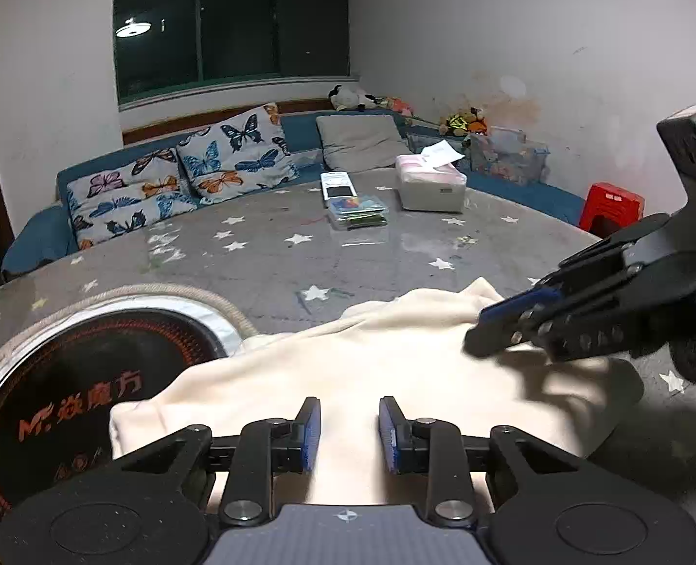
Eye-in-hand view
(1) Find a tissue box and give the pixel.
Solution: x=432, y=184
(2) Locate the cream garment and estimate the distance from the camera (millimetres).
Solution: x=371, y=365, 195mm
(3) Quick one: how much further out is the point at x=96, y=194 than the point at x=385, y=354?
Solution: 1218mm.
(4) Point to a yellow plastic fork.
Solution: Not found.
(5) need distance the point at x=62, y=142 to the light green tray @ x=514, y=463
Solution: Can't see any light green tray.
